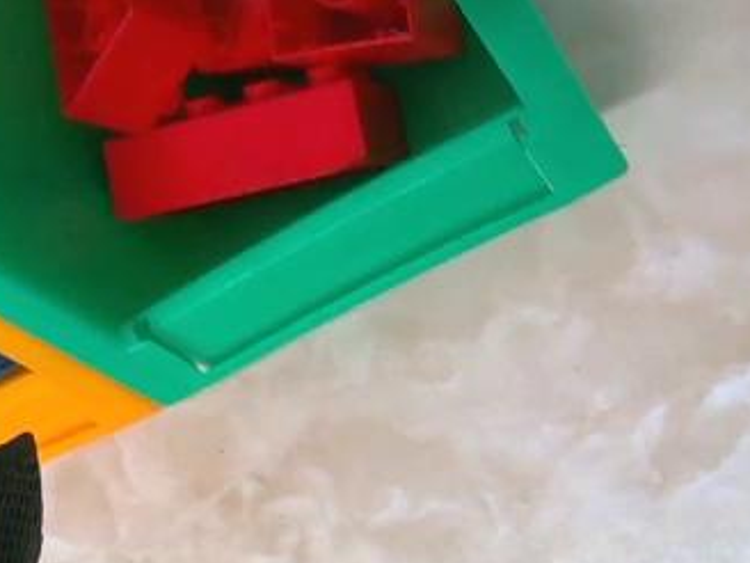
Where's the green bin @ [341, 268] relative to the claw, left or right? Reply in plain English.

From what I can see, left.

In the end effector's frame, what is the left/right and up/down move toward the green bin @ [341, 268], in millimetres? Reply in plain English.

It's 14 mm left and 32 mm down in the gripper's frame.

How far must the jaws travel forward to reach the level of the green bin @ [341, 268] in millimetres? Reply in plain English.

Approx. 91 mm.

